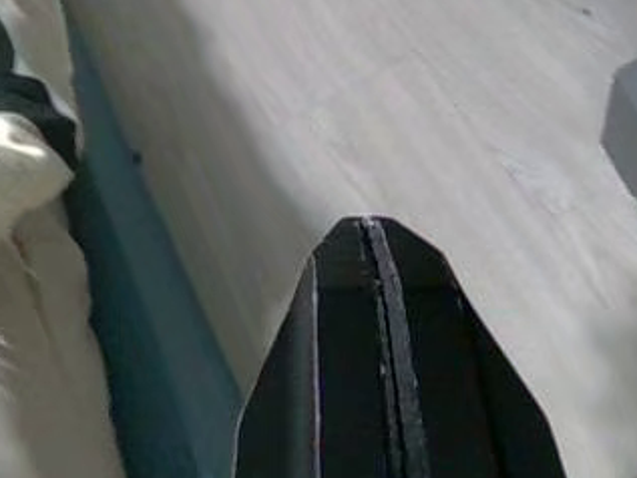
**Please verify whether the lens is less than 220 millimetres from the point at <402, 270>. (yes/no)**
Yes.

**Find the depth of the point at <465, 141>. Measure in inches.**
31.9

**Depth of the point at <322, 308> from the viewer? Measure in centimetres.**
8.5

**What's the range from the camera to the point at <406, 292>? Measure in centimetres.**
8.8

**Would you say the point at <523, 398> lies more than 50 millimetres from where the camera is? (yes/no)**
Yes.

